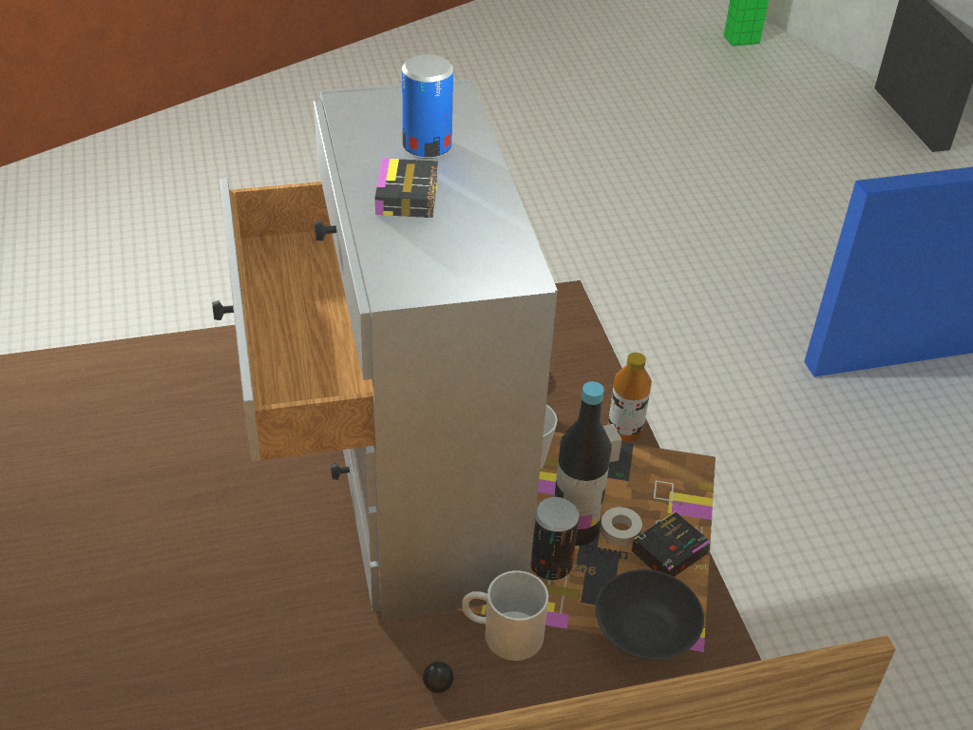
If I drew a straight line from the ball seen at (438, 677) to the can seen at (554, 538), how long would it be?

0.26 m

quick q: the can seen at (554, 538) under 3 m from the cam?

yes

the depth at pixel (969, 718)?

2.46 m

